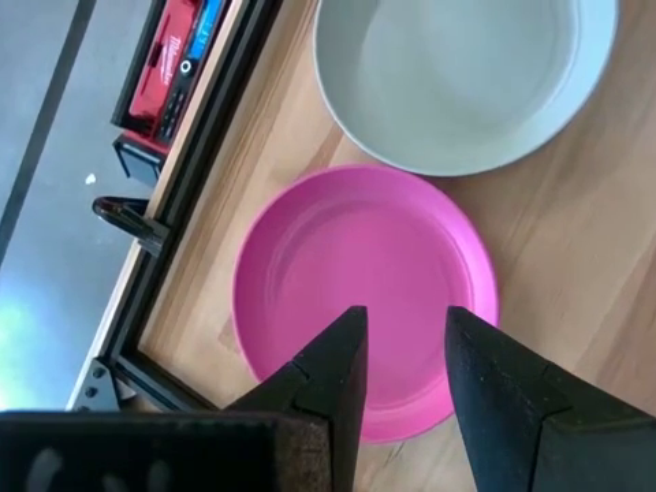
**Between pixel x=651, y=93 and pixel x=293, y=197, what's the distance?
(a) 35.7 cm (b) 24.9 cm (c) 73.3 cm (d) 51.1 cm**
(b)

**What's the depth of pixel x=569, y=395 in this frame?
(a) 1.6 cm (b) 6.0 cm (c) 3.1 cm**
(b)

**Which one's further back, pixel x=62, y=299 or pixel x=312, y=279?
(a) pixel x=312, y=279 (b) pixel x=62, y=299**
(b)

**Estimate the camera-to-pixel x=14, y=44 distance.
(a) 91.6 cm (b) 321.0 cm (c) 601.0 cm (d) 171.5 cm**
(d)

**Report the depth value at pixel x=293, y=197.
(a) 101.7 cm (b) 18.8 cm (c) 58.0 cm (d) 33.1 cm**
(d)

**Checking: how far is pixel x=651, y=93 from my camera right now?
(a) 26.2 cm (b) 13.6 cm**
(a)

